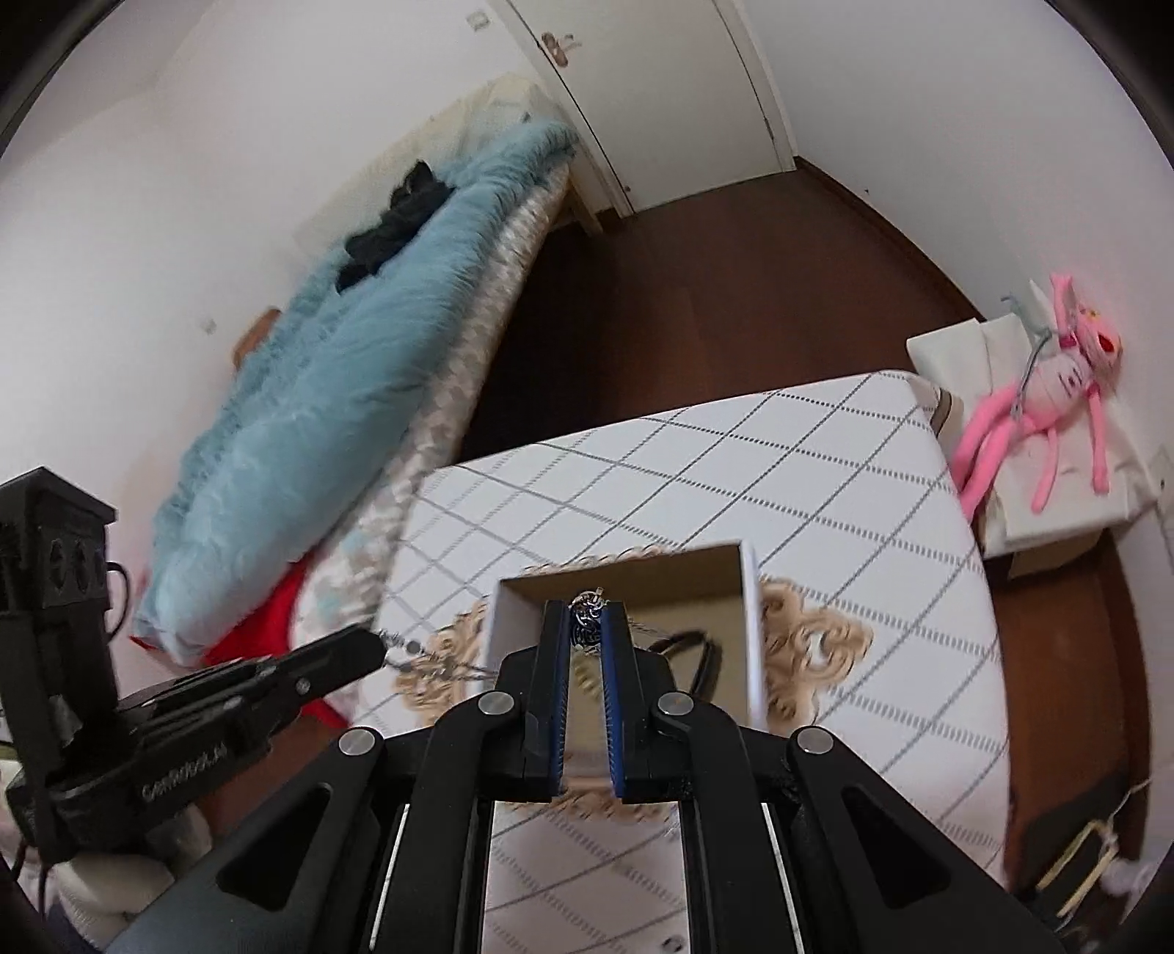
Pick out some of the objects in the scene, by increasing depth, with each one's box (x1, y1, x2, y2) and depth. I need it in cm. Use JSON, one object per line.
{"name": "white open box", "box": [481, 542, 767, 779], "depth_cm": 30.4}
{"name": "light blue blanket", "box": [135, 121, 575, 663], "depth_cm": 52.8}
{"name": "bed", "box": [134, 75, 594, 666], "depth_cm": 56.4}
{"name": "black clothing", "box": [336, 161, 453, 292], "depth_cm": 121.3}

